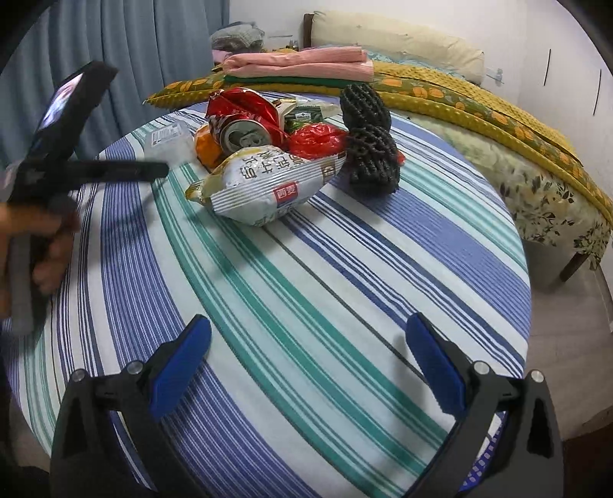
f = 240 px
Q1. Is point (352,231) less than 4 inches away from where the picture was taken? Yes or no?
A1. no

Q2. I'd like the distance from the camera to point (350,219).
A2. Looks like 17.0 centimetres.

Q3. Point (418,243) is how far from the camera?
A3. About 15.7 centimetres.

